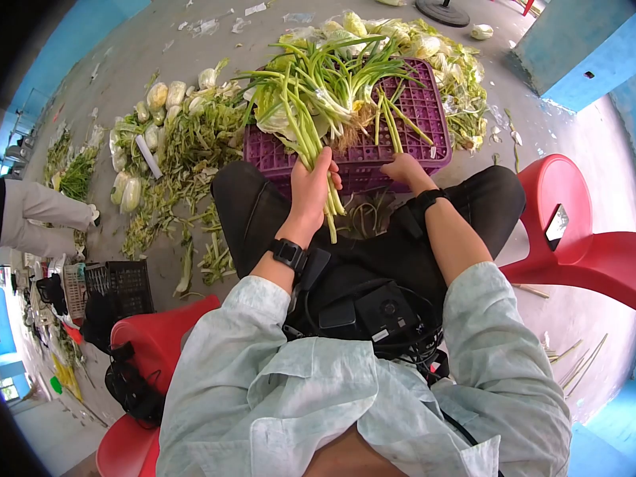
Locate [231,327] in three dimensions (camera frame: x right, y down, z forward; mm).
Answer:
(-130, 129, 329)

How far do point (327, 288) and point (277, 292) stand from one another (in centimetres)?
8.4

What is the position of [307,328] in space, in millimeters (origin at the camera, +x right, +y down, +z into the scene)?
(-19, 138, 358)

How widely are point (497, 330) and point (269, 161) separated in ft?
2.13

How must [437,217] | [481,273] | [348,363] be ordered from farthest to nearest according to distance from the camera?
[437,217]
[481,273]
[348,363]

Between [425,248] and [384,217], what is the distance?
58.2cm

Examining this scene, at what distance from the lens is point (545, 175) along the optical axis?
0.49 meters

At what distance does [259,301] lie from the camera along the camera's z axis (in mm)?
341

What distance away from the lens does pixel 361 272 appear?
1.345ft

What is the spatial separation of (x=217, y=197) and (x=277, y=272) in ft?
0.88

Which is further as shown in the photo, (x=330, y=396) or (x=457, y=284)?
(x=457, y=284)

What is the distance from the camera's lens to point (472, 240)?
12.51 inches

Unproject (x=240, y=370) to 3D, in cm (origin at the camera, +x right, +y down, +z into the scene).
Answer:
(-10.5, 16.9, 27.2)

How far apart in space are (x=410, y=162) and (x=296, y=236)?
28.2cm

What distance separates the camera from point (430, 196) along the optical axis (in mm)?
390

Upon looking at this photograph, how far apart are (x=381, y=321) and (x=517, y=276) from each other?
635 mm

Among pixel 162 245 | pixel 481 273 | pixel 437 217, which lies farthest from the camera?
pixel 162 245

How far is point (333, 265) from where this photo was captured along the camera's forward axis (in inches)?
16.67

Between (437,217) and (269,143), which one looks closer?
(437,217)

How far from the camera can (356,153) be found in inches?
24.76

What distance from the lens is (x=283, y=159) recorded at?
65.2 cm

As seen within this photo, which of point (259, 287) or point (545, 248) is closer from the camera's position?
point (259, 287)

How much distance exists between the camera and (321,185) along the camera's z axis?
387mm
